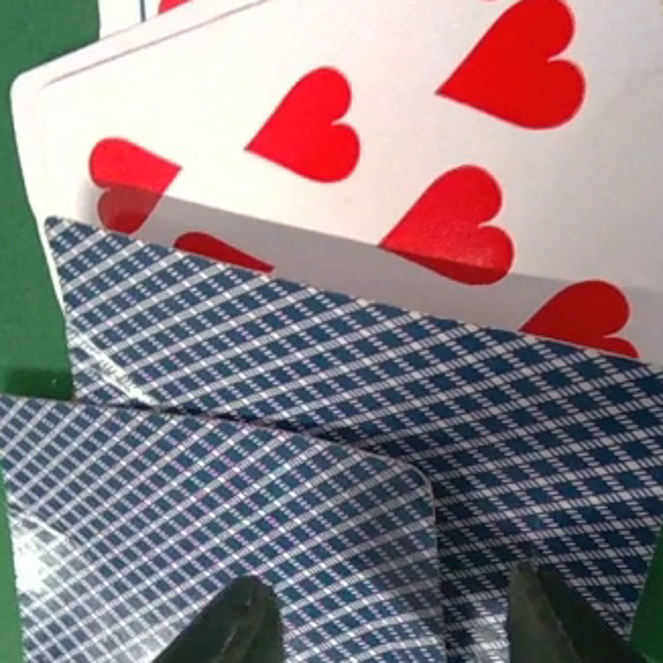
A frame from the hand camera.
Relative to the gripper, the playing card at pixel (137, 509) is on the left.
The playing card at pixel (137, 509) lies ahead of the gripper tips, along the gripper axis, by 25 millimetres.
